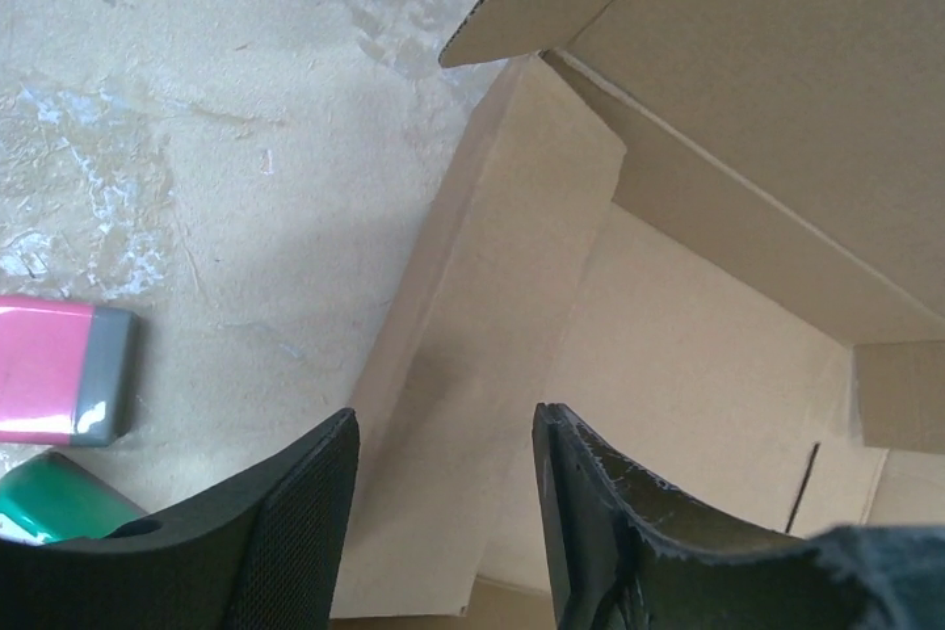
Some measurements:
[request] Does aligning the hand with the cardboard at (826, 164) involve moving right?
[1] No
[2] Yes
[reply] 2
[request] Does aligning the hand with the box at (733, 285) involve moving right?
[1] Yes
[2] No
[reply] 1
